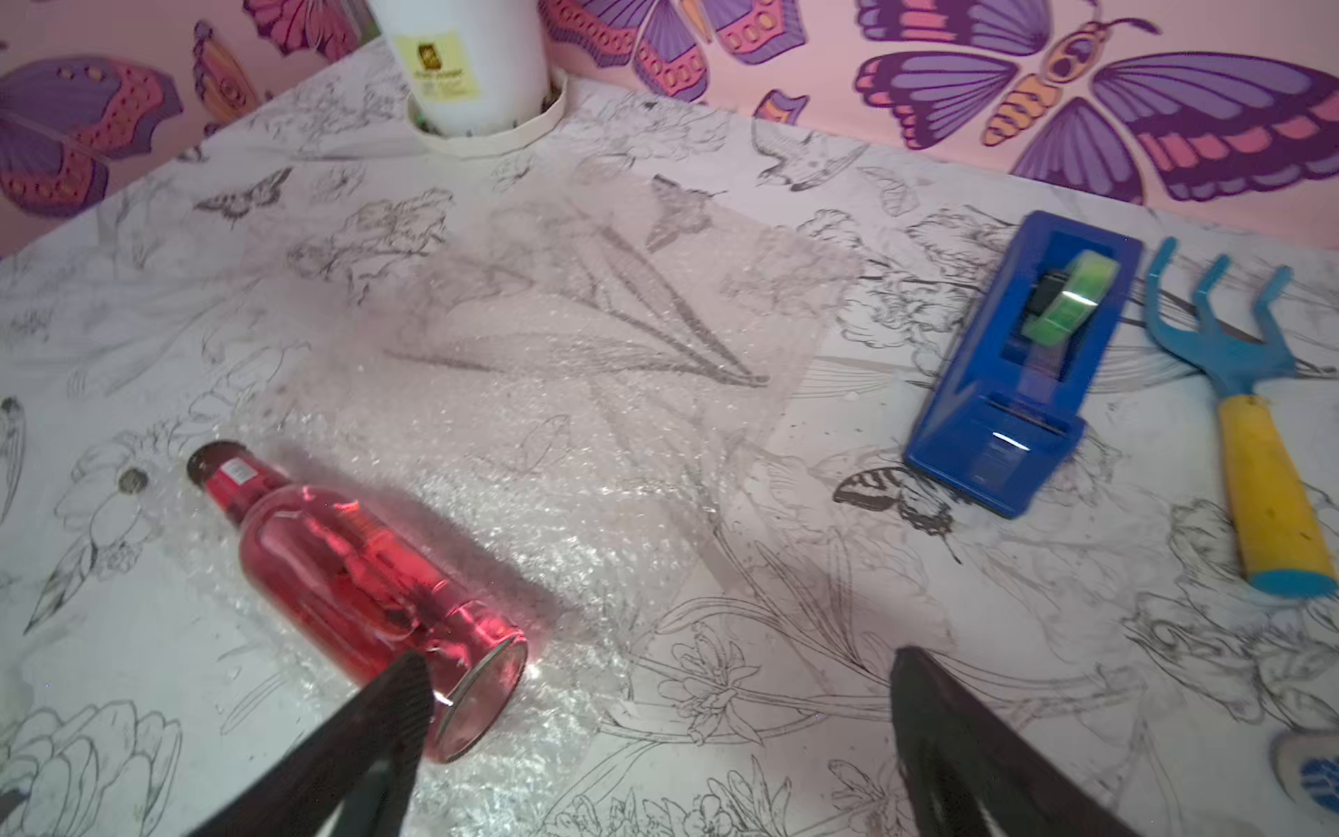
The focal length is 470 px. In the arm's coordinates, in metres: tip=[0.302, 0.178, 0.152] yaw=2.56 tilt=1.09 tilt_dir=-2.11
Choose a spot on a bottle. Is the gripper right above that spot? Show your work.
Bottle: pixel (365, 594)
Where the gripper would land: (685, 731)
Error right in the picture ~ -0.136 m
Error up in the picture ~ 0.042 m
Picture right, in the arm's axes = (cos(yaw), sin(yaw)) = (cos(2.56), sin(2.56)) = (-0.836, 0.549)
Picture up, in the arm's axes = (-sin(yaw), cos(yaw)) = (-0.549, -0.836)
Move = error right * picture right + error up * picture up = -0.136 * (-0.836, 0.549) + 0.042 * (-0.549, -0.836) = (0.091, -0.110) m
Target = tip + move = (0.302, 0.178) + (0.091, -0.110) = (0.393, 0.068) m
Length of the move = sqrt(0.091**2 + (-0.110)**2) = 0.143 m
Lined up (within 0.02 m)? 0.143 >= 0.02, so no
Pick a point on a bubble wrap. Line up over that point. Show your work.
Bubble wrap: pixel (541, 393)
Where the gripper would land: (685, 731)
Error right in the picture ~ -0.090 m
Error up in the picture ~ 0.174 m
Picture right, in the arm's axes = (cos(yaw), sin(yaw)) = (cos(2.56), sin(2.56)) = (-0.836, 0.549)
Picture up, in the arm's axes = (-sin(yaw), cos(yaw)) = (-0.549, -0.836)
Move = error right * picture right + error up * picture up = -0.090 * (-0.836, 0.549) + 0.174 * (-0.549, -0.836) = (-0.020, -0.195) m
Target = tip + move = (0.302, 0.178) + (-0.020, -0.195) = (0.282, -0.017) m
Length of the move = sqrt((-0.020)**2 + (-0.195)**2) = 0.196 m
Lined up to begin with (within 0.02 m)? 0.196 >= 0.02, so no
